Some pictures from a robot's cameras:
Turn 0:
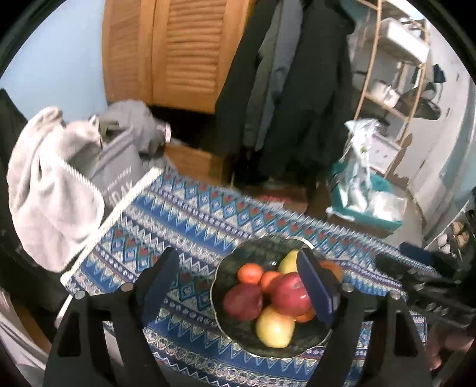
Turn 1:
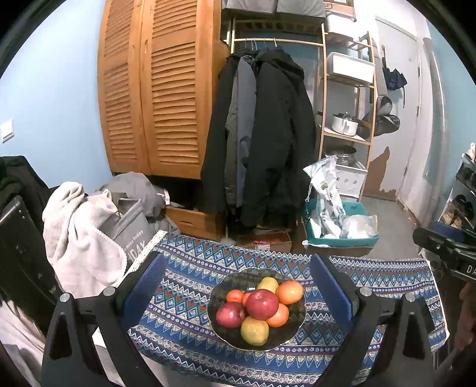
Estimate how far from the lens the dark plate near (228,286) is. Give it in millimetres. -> 461
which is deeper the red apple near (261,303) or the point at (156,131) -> point at (156,131)
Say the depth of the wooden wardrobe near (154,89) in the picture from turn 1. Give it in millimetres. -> 684
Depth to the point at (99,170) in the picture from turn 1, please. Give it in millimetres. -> 936
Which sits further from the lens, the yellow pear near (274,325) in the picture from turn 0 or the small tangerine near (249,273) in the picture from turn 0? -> small tangerine
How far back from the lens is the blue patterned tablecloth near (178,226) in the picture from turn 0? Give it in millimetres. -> 396
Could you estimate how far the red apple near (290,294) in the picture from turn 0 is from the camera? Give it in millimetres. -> 222
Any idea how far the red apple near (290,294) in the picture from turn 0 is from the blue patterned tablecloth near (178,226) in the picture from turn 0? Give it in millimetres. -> 280
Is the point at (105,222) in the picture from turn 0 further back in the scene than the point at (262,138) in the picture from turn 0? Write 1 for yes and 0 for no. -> 0
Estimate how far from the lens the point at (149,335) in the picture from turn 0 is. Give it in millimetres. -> 220
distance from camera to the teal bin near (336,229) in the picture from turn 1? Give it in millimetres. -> 709
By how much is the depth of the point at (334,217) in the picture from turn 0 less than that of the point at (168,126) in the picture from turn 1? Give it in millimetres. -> 214
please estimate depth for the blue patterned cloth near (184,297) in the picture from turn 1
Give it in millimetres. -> 449
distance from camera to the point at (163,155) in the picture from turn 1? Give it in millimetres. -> 867
